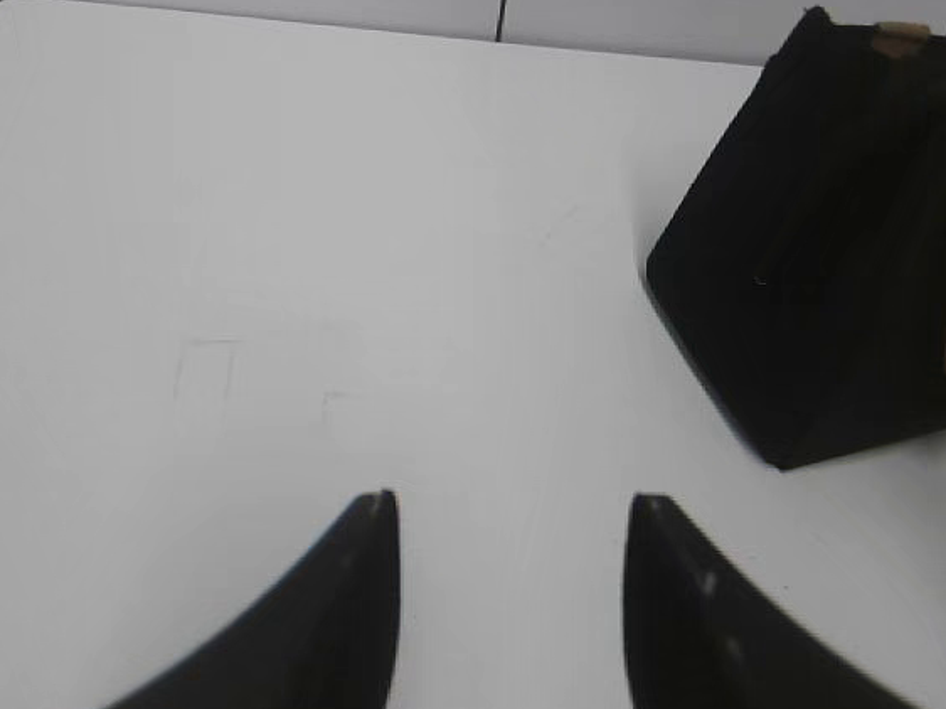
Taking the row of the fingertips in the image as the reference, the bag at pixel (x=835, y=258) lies above it.
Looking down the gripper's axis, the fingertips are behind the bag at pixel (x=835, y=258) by 24.4 cm.
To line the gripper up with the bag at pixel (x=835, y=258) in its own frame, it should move 13.9 cm to the right and 2.2 cm down.
